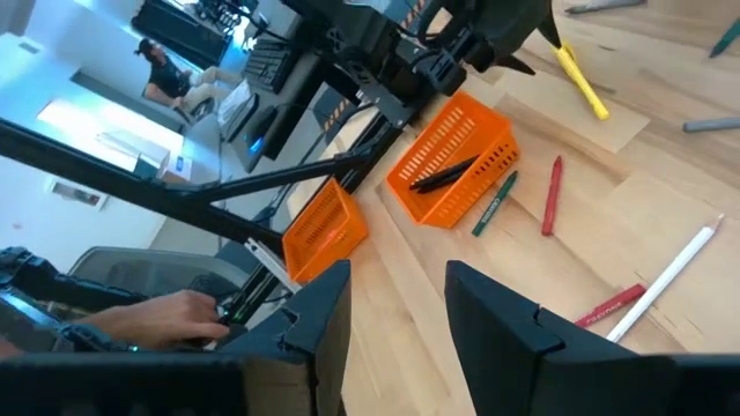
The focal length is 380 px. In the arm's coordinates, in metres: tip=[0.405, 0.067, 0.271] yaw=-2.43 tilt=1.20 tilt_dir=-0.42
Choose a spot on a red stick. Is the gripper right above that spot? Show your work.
Red stick: pixel (630, 295)
Spot straight below the gripper: (678, 400)
Offset right in the picture ≈ 0.002 m
Offset up in the picture ≈ 0.076 m
Picture right, in the arm's axes = (cos(yaw), sin(yaw)) = (cos(-2.43), sin(-2.43)) = (-0.757, -0.653)
Picture up, in the arm's axes = (-sin(yaw), cos(yaw)) = (0.653, -0.757)
Move = offset right × picture right + offset up × picture up = 0.002 × (-0.757, -0.653) + 0.076 × (0.653, -0.757) = (0.048, -0.059) m
Target = tip + move = (0.405, 0.067) + (0.048, -0.059) = (0.453, 0.008) m
Distance to move = √(0.048² + (-0.059)²) = 0.076 m
Lined up (within 0.02 m)? 0.076 ≥ 0.02, so no
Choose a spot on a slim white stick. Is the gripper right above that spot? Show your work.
Slim white stick: pixel (708, 231)
Spot straight below the gripper: (678, 400)
Offset right in the picture ≈ 0.067 m
Offset up in the picture ≈ 0.105 m
Picture right, in the arm's axes = (cos(yaw), sin(yaw)) = (cos(-2.43), sin(-2.43)) = (-0.757, -0.653)
Picture up, in the arm's axes = (-sin(yaw), cos(yaw)) = (0.653, -0.757)
Move = offset right × picture right + offset up × picture up = 0.067 × (-0.757, -0.653) + 0.105 × (0.653, -0.757) = (0.018, -0.123) m
Target = tip + move = (0.405, 0.067) + (0.018, -0.123) = (0.423, -0.056) m
Distance to move = √(0.018² + (-0.123)²) = 0.124 m
Lined up (within 0.02 m)? 0.124 ≥ 0.02, so no
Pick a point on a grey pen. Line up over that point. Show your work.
Grey pen: pixel (723, 123)
Spot straight below the gripper: (678, 400)
Offset right in the picture ≈ 0.114 m
Offset up in the picture ≈ 0.186 m
Picture right, in the arm's axes = (cos(yaw), sin(yaw)) = (cos(-2.43), sin(-2.43)) = (-0.757, -0.653)
Picture up, in the arm's axes = (-sin(yaw), cos(yaw)) = (0.653, -0.757)
Move = offset right × picture right + offset up × picture up = 0.114 × (-0.757, -0.653) + 0.186 × (0.653, -0.757) = (0.035, -0.215) m
Target = tip + move = (0.405, 0.067) + (0.035, -0.215) = (0.440, -0.148) m
Distance to move = √(0.035² + (-0.215)²) = 0.218 m
Already lined up (within 0.02 m)? 0.218 ≥ 0.02, so no
